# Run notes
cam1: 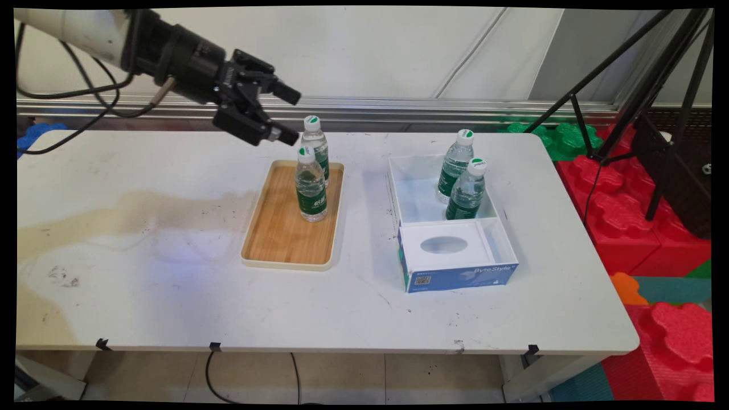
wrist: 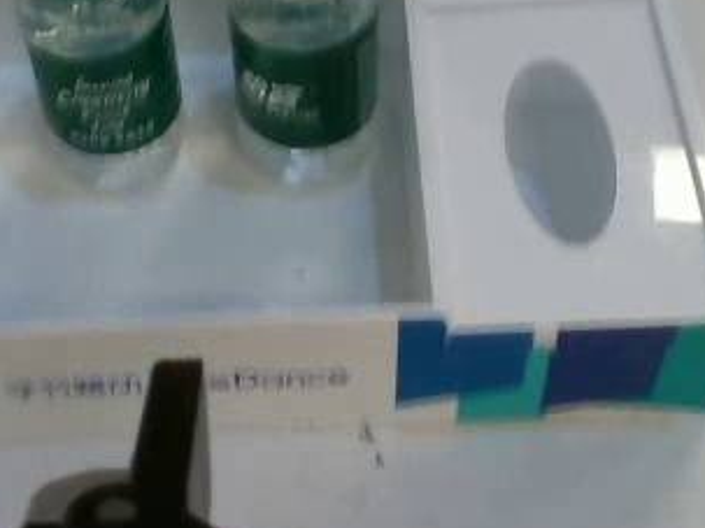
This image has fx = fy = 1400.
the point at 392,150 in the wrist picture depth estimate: 62.5 cm.
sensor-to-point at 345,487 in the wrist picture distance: 54.8 cm.
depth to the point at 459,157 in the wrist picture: 53.6 cm.
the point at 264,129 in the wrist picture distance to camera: 58.3 cm.
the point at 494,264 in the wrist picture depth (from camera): 51.0 cm.
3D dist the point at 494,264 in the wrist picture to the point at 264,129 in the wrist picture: 12.7 cm.
